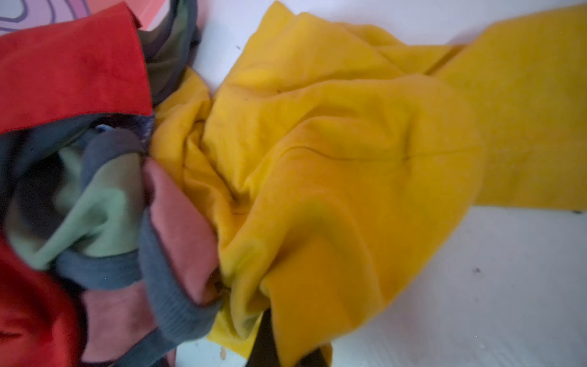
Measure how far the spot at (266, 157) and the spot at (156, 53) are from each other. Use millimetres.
It's about 181 mm.
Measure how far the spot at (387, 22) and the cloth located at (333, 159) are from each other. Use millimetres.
It's about 93 mm.
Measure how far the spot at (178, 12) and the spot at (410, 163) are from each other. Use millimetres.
It's about 246 mm.
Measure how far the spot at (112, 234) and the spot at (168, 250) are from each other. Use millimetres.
It's about 37 mm.
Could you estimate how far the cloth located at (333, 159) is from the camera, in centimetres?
9.0 cm from the camera.
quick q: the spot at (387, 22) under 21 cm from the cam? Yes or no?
yes
